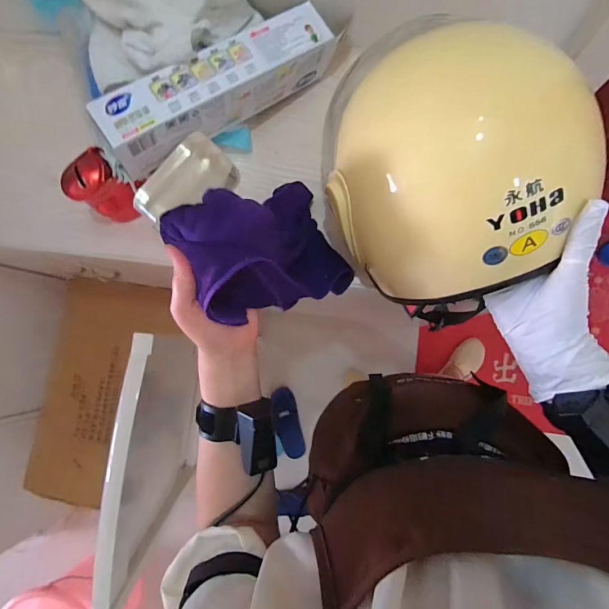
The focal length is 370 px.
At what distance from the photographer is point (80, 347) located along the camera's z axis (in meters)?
0.995

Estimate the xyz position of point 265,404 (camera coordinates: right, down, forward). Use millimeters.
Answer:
(-38, 98, 366)

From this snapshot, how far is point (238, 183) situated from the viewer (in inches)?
19.92

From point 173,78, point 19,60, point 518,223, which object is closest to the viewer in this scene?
point 518,223

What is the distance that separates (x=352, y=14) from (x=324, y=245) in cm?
27.9

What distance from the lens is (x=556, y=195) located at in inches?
10.59

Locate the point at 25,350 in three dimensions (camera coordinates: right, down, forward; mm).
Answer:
(-846, 141, 1125)

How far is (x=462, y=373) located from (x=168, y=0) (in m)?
1.225

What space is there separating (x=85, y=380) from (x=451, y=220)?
1.037 m

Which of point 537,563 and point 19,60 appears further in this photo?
point 19,60

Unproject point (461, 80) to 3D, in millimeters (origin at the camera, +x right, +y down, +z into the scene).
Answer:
(131, -186, 309)

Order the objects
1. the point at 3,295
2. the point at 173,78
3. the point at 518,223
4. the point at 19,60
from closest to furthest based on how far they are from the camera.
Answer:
the point at 518,223
the point at 173,78
the point at 19,60
the point at 3,295

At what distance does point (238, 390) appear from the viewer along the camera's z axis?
14.52 inches

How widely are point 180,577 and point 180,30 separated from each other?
0.525m

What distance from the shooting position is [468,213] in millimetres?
292

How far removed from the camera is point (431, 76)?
0.314 metres

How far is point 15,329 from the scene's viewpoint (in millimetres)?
1067

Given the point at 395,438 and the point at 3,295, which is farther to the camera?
the point at 3,295

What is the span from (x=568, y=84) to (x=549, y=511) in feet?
1.024

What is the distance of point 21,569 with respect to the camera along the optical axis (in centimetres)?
163.8

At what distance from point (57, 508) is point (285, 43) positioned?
1.644m

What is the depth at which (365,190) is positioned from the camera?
327mm

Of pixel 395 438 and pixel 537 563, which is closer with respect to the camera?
pixel 537 563
